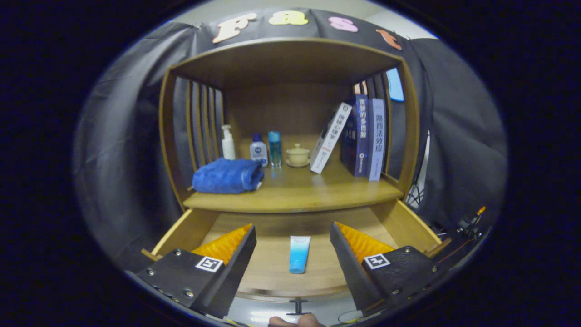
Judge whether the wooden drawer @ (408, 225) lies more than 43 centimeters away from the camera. No
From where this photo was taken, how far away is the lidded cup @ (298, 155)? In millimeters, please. 490 millimeters
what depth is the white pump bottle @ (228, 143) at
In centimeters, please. 47.1 centimeters
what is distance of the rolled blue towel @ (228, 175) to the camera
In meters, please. 0.319 meters
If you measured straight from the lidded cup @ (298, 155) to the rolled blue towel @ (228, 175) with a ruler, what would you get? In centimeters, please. 24.9 centimeters
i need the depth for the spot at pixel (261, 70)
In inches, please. 13.3 inches
